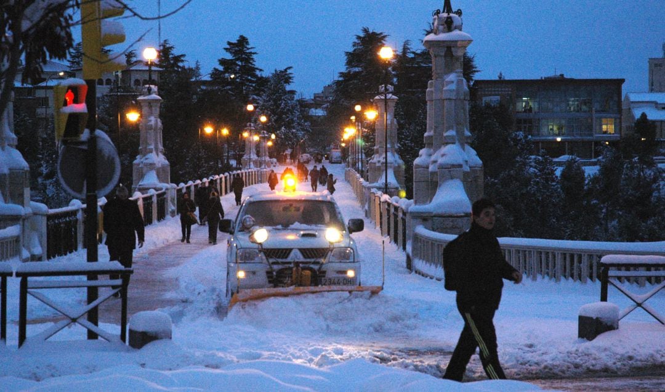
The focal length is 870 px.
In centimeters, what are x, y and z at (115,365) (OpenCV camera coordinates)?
(-188, 147, 751)

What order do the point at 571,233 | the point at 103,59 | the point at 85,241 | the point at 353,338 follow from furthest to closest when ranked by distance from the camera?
1. the point at 571,233
2. the point at 85,241
3. the point at 353,338
4. the point at 103,59

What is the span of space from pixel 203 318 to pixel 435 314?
3160 millimetres

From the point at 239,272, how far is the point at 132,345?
3822mm

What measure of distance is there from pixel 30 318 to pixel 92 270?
4047 mm

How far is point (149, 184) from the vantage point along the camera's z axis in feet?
111

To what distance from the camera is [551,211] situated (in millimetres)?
60812

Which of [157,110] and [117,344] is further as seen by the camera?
[157,110]

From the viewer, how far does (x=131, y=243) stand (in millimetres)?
14047

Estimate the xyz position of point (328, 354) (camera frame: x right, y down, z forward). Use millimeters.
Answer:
(-40, 1565, 8578)

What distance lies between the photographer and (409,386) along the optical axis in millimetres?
6418

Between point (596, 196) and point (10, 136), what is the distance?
53215 millimetres

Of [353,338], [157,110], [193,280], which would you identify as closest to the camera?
[353,338]

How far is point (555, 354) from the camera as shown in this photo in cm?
887

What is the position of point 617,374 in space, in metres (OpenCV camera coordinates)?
(2.74, 1.72, 8.34)

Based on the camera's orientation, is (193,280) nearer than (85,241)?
Yes

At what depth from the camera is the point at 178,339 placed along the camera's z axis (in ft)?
31.3

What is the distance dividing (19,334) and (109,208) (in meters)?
6.20

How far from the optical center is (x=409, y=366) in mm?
8305

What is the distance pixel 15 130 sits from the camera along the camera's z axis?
6059 cm

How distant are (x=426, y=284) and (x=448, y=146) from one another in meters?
4.06

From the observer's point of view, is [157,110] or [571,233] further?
[571,233]

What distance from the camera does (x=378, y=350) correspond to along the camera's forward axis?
30.5 ft
